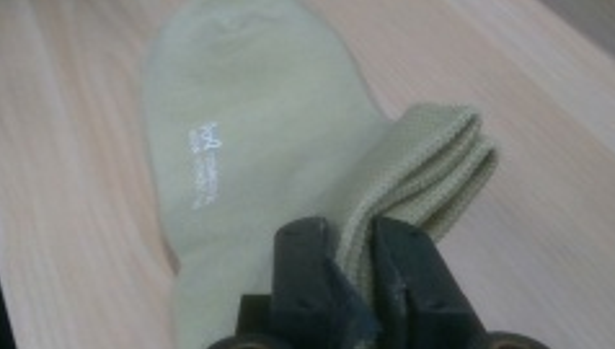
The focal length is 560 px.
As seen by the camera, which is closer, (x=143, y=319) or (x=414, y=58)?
(x=143, y=319)

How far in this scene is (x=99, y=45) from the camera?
241 mm

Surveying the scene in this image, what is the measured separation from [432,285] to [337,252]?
21mm

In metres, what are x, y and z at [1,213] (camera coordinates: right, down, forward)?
(-0.110, 0.014, 0.198)

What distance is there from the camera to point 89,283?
0.581 ft

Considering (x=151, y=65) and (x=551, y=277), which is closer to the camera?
(x=551, y=277)

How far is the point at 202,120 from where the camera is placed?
20.4 cm

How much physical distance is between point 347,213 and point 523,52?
13.8cm

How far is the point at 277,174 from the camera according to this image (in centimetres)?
18.5

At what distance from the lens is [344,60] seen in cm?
21.1

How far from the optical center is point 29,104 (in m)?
0.227

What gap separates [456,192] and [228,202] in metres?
0.085

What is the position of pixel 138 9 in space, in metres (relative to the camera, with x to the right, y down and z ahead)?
(-0.074, -0.072, 0.251)

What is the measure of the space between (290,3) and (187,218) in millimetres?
102

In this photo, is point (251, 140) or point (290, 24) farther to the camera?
point (290, 24)

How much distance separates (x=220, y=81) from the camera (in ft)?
0.700

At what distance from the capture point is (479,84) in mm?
202

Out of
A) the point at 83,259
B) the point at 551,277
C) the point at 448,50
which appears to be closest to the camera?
the point at 551,277

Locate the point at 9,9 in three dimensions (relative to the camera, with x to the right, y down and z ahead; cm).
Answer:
(-13.9, -7.7, 26.4)

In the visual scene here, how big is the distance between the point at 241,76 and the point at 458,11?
8.7 cm

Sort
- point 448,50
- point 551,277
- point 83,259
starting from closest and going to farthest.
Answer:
point 551,277 < point 83,259 < point 448,50

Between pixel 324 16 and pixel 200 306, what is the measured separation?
128mm

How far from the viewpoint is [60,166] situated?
206mm
